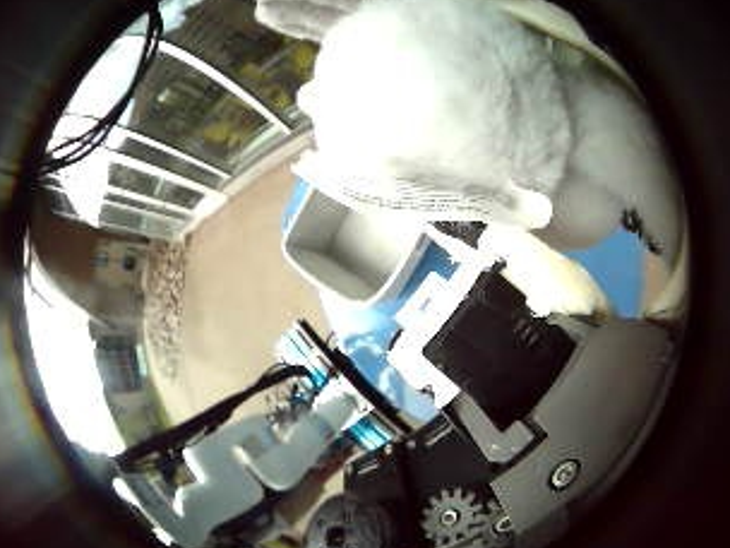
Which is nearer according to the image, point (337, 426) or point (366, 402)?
point (337, 426)

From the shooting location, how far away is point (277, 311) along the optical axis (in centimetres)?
159.5

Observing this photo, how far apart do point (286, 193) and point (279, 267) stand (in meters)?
0.761

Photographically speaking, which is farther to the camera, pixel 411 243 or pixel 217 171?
pixel 217 171

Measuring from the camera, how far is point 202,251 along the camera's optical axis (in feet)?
7.787

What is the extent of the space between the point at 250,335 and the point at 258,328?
175 mm

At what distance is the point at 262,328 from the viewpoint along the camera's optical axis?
1660 mm

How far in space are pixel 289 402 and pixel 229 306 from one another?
190.1 cm

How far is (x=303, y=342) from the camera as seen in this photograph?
564mm

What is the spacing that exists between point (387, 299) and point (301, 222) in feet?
0.774

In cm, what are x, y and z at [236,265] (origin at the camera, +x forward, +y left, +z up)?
(190.0, 153.6, 9.0)

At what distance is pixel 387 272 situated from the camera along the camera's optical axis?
1.368 ft

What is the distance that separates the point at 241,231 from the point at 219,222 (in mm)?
767

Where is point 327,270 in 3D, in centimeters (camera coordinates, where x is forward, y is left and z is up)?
(38.7, 7.9, 0.7)

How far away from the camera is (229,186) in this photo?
1885mm

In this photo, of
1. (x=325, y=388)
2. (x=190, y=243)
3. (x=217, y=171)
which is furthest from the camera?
(x=190, y=243)

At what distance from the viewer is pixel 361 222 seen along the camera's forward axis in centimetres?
45.3

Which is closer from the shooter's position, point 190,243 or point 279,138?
point 279,138

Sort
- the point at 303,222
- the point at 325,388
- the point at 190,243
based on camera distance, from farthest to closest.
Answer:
the point at 190,243 → the point at 325,388 → the point at 303,222

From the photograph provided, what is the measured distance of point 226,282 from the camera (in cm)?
197.2

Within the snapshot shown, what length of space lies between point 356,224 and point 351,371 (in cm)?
44.0

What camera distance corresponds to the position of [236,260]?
6.257 ft

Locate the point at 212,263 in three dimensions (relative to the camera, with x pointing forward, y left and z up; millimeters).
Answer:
(2181, 2243, 140)
